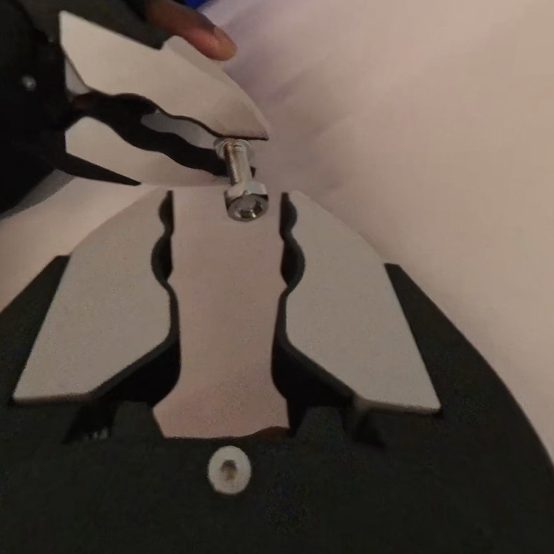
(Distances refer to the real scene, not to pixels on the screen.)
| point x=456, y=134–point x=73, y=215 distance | 260 mm |
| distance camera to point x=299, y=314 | 79 mm |
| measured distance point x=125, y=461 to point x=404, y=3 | 264 mm |
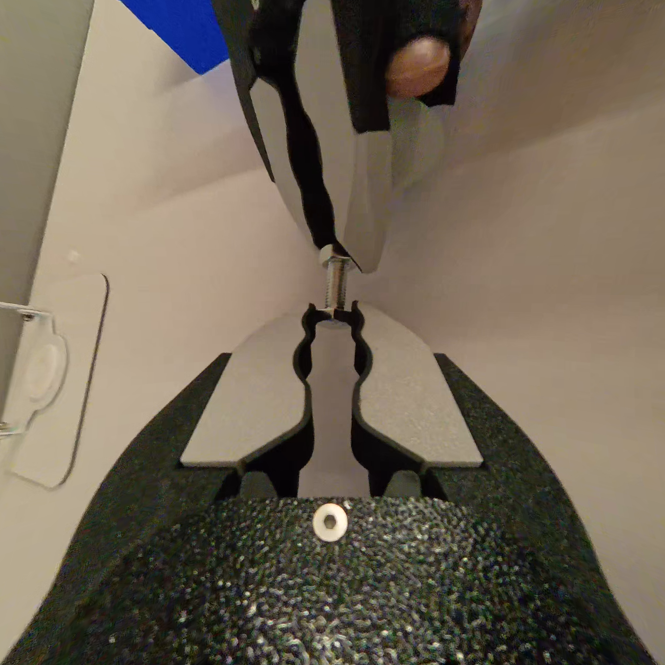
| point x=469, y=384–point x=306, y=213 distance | 103 mm |
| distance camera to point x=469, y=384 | 86 mm |
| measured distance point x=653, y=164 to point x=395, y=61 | 130 mm |
